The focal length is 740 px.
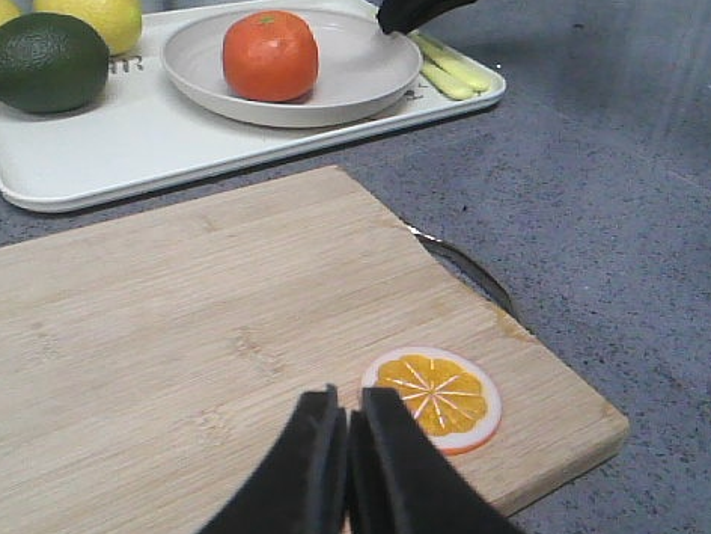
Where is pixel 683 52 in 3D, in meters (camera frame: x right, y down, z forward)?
(0.308, -0.202, 0.703)

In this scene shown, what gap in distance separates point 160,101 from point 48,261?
0.217 metres

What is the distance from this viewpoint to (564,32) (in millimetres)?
731

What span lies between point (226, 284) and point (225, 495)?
0.122m

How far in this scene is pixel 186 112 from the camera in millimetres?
535

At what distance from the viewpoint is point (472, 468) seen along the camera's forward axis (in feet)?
0.932

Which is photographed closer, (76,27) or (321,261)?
(321,261)

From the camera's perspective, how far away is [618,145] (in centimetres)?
54.1

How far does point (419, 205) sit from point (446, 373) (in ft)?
0.545

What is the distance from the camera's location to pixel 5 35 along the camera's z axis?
1.571 ft

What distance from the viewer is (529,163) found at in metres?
0.513

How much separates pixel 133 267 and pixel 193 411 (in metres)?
0.102

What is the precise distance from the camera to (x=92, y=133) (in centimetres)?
50.2

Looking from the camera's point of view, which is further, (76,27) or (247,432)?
(76,27)

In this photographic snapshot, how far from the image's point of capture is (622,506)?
293 millimetres

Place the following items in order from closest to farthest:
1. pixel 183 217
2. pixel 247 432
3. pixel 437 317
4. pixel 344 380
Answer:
pixel 247 432
pixel 344 380
pixel 437 317
pixel 183 217

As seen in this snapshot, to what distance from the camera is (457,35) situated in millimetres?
707

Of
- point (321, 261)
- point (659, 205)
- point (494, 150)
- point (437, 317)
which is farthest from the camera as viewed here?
point (494, 150)

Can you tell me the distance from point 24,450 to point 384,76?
420mm

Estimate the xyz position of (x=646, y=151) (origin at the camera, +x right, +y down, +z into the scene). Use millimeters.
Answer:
(209, -83, 535)

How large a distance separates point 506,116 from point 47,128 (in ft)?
1.094

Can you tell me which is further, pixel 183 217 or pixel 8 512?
pixel 183 217

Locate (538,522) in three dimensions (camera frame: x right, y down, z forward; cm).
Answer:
(7.0, 9.7, 28.4)
